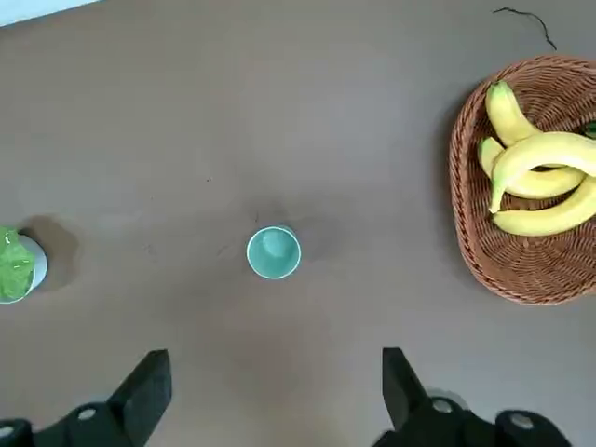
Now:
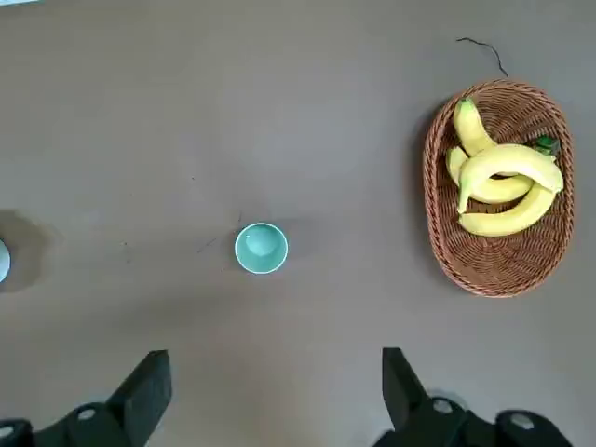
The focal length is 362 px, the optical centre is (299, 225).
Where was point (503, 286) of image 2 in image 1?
[546, 292]
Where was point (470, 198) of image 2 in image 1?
[507, 194]
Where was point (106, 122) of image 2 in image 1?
[123, 128]
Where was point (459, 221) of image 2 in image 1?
[494, 219]
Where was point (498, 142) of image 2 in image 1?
[542, 128]
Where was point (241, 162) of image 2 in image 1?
[255, 162]
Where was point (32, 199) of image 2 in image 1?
[62, 205]
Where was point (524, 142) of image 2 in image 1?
[576, 126]
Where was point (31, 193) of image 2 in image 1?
[61, 199]
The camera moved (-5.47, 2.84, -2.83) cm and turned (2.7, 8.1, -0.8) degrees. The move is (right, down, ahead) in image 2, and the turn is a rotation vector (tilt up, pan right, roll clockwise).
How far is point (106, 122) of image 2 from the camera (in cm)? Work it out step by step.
Match in image 1: (123, 128)
Lens distortion: small
With the camera's turn undone = (123, 128) rotated by (-2.7, -8.1, 0.8) degrees = (59, 136)
Disparity in x = 59 - 106 = -47 px
Pixels from centre = 59 - 299 = -240 px
Depth = (focal length · move right - pixels from centre · move ahead) / disparity = (362 · (-5.47) - (-240) · (-2.83)) / (-47) = (-1980.14 - 679.2) / (-47) = -2659.34 / (-47) = 56.6 cm
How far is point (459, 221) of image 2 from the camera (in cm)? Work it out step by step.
Match in image 1: (494, 219)
Lens distortion: small
With the camera's turn undone = (494, 219) rotated by (-2.7, -8.1, 0.8) degrees = (432, 238)
Disparity in x = 432 - 459 = -27 px
Pixels from centre = 432 - 299 = 133 px
Depth = (focal length · move right - pixels from centre · move ahead) / disparity = (362 · (-5.47) - 133 · (-2.83)) / (-27) = (-1980.14 - (-376.39)) / (-27) = -1603.75 / (-27) = 59.4 cm
